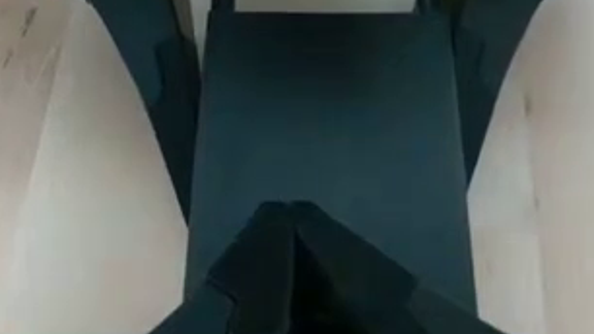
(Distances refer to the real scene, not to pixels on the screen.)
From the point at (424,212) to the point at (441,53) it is 3.4 centimetres.
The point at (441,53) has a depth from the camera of 13.0 centimetres.
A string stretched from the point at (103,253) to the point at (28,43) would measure 7.0 centimetres.
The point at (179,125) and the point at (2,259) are 6.2 centimetres apart.
